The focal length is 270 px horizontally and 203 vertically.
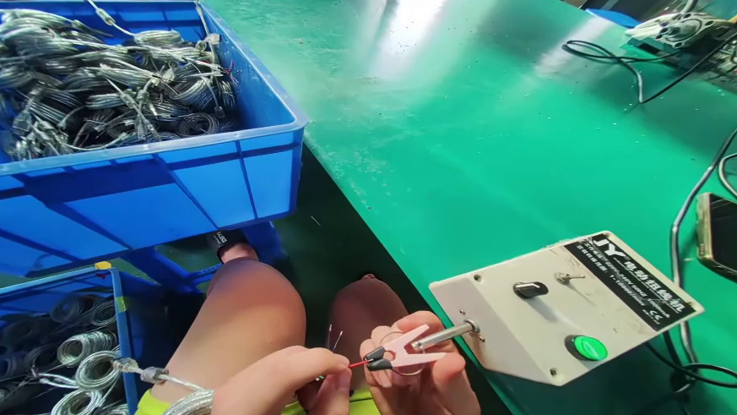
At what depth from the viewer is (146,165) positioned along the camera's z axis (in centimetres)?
21.0

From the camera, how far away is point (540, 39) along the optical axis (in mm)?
762

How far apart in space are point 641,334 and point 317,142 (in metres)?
0.355

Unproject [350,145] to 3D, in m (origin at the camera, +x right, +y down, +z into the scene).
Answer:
(-0.025, -0.105, 0.347)

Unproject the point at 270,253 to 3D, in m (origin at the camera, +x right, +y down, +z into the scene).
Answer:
(-0.308, 0.192, 0.792)

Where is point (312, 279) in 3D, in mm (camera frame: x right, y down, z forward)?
(-209, 353, 957)

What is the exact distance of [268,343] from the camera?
0.791ft

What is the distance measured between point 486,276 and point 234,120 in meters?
0.535

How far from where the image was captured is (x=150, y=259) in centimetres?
57.6

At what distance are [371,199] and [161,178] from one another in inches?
8.46

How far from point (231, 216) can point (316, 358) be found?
321 millimetres

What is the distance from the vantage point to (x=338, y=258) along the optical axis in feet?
3.379

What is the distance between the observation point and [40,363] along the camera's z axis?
56.7cm

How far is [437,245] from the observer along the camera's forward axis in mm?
280

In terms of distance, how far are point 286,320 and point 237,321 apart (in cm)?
4.9

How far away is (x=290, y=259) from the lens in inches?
36.96

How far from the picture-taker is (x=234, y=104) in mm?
487
